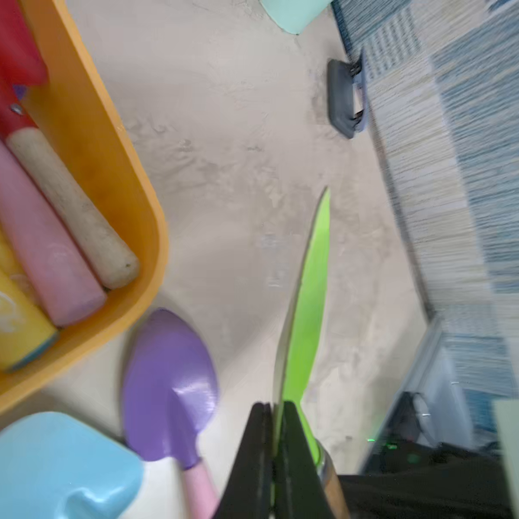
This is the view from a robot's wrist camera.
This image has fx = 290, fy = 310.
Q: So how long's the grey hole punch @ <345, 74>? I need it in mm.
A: I make the grey hole punch @ <345, 74> about 112 mm.
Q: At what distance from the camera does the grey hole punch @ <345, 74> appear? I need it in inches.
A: Somewhere near 17.3 in.
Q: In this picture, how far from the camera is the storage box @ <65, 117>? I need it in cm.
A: It's roughly 17.8 cm from the lens.
